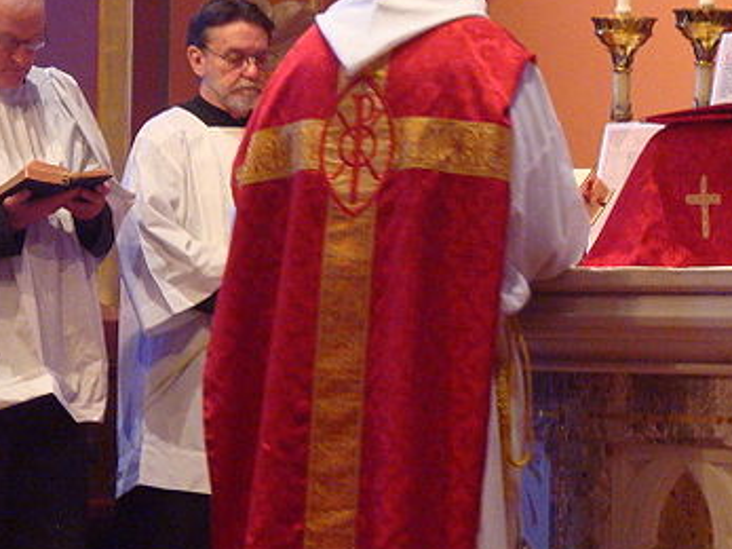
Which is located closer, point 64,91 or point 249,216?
point 249,216

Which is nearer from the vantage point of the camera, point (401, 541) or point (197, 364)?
point (401, 541)

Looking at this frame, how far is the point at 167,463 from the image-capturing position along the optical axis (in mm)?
6916

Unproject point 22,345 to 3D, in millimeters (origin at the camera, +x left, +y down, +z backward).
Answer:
(872, 179, -6605)

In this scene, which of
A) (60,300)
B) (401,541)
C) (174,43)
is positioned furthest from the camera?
(174,43)

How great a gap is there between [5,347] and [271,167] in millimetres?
2474

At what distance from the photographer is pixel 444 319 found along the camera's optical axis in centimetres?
408

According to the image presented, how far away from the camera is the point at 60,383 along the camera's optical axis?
21.8ft

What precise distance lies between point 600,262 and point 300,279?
0.63m

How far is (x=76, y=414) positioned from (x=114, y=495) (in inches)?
31.3

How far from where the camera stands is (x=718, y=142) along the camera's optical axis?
4.31 metres

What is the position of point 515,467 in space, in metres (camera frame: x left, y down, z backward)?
(-0.23, 0.30, -4.11)

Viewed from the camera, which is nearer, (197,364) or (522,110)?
(522,110)

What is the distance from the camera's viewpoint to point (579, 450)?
4.41m

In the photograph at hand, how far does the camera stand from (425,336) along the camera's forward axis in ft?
13.4

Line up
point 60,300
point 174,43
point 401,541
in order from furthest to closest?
1. point 174,43
2. point 60,300
3. point 401,541

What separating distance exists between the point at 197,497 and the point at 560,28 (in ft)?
9.89

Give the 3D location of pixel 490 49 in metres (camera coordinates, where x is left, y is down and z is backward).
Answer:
(-0.20, -0.35, -4.13)

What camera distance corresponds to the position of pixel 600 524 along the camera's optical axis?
173 inches

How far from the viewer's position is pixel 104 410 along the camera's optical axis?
692cm

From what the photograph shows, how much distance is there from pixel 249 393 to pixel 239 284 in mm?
180

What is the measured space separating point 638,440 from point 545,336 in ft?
0.75

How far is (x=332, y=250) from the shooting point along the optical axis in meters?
4.15
